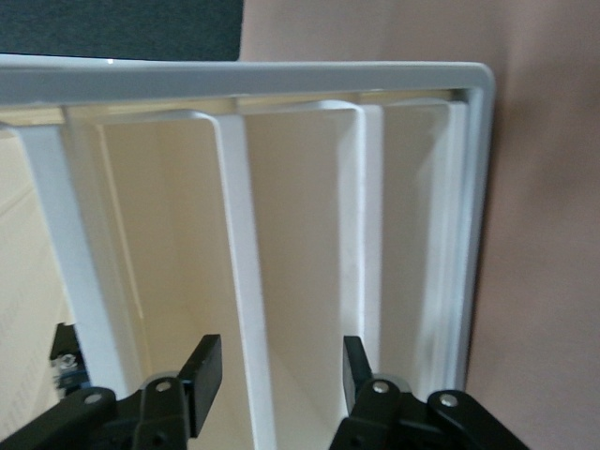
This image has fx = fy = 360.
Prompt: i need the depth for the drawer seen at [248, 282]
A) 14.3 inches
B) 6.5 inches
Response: B)

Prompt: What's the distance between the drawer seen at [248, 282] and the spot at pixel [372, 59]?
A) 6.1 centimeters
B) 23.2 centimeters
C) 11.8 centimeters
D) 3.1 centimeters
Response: B)

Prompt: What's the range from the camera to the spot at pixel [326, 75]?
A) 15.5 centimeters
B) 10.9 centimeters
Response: A)

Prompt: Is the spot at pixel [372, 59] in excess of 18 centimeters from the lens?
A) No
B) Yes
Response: B)

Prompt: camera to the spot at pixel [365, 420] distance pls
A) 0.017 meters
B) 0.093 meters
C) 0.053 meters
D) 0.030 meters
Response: B)

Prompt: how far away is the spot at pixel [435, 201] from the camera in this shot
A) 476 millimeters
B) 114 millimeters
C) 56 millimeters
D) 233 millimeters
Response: D)

